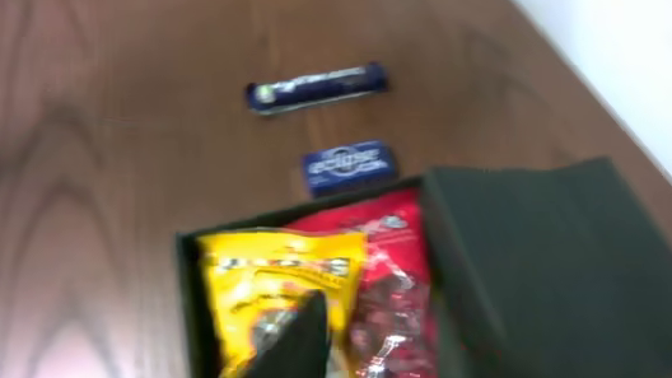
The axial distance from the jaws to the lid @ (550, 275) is 19.6 centimeters.
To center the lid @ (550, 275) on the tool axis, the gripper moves 14.0 centimeters to the right and 14.4 centimeters down.
